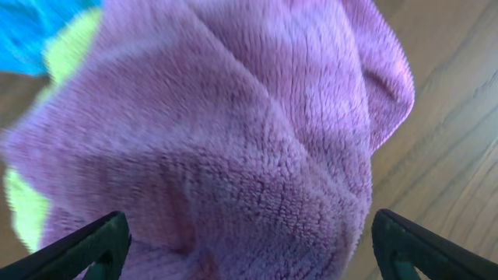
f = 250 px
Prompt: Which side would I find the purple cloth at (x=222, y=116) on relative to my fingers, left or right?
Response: left

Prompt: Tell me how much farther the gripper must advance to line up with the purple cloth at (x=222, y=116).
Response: 3.4 cm

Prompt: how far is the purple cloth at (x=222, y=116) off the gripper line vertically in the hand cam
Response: up: 3.4 cm

